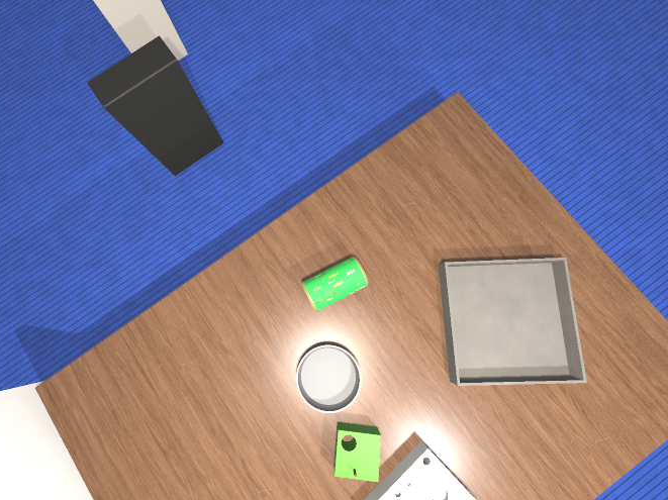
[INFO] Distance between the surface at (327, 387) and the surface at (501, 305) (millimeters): 393
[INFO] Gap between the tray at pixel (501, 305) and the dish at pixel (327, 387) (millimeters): 178
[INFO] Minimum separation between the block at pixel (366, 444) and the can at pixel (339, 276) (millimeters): 220
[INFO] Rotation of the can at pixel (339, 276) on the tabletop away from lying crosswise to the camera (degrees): 28
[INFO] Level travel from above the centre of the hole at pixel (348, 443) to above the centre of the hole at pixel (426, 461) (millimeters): 144
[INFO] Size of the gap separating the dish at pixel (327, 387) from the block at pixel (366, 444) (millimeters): 26
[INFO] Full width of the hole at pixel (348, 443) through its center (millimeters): 28
